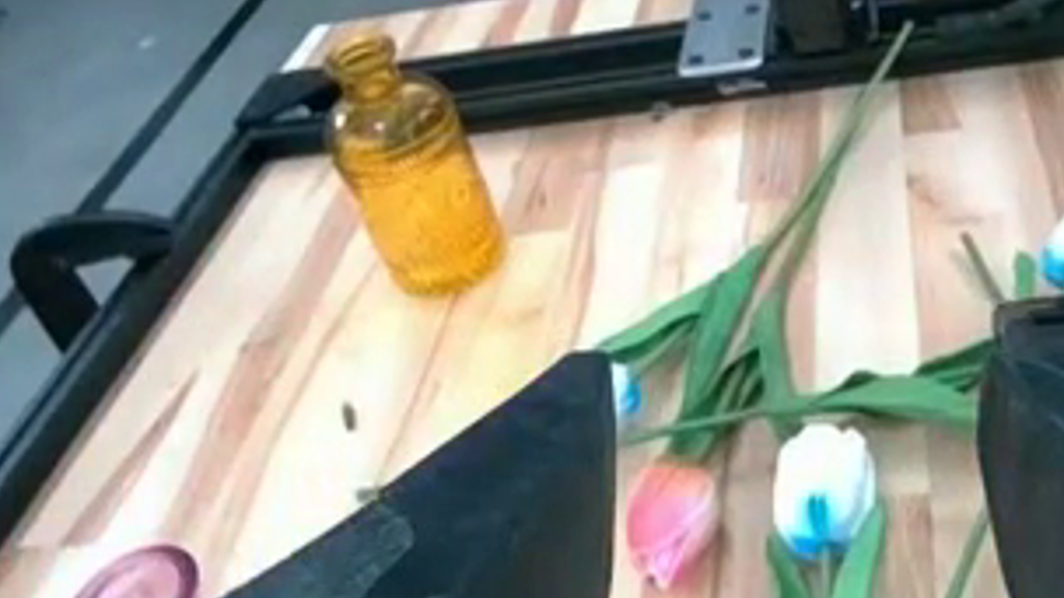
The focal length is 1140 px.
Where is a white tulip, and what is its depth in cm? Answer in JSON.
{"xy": [827, 470], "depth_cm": 39.7}
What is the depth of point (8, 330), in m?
2.217
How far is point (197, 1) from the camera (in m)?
3.404
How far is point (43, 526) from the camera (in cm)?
50.3
